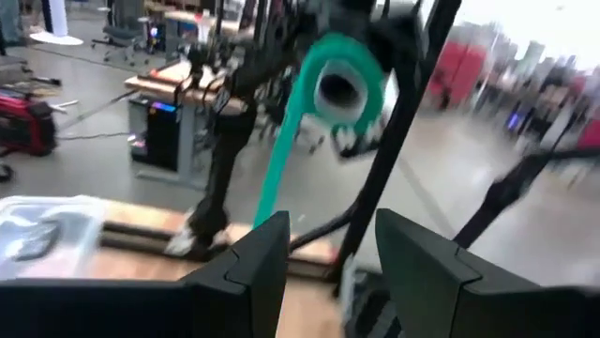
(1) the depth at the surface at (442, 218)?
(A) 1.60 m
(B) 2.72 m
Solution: (B)
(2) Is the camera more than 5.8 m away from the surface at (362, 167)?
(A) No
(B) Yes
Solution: (A)
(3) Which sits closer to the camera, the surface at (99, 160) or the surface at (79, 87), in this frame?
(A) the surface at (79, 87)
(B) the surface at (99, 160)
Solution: (B)
